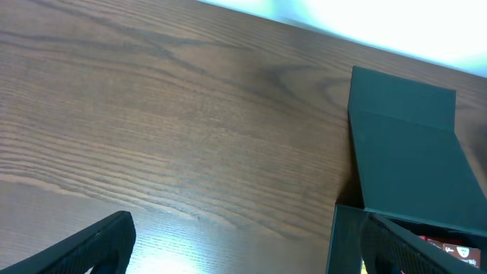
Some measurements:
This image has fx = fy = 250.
Query: Determine if the end effector, advanced 40 centimeters along its pointing direction, would still be short of the lid. Write 1 for yes and 0 for no.
Result: 0
Query: The lid sits on which side of the fingers, left or right?
Result: right
